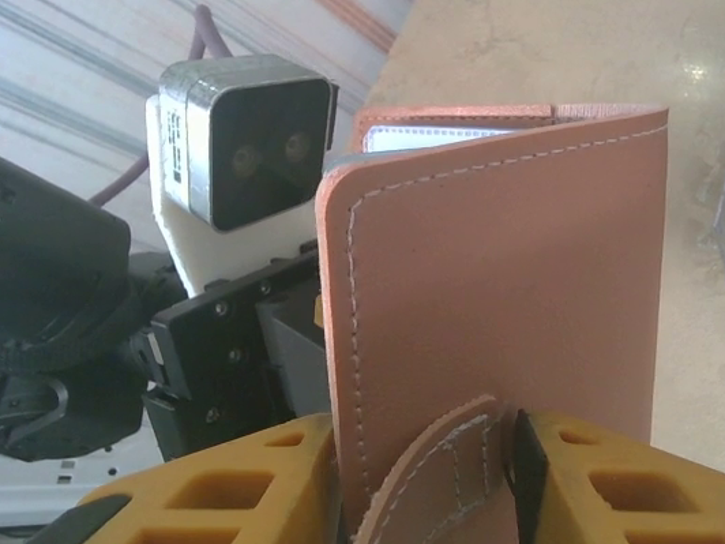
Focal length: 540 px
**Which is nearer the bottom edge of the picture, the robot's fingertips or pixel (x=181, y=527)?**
Pixel (x=181, y=527).

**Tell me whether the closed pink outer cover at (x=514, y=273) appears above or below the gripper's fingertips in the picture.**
Above.

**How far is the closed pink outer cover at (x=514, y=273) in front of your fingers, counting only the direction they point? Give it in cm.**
0.8 cm.

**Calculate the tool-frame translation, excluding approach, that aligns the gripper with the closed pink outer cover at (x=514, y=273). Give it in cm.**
1.3 cm right and 2.8 cm up.

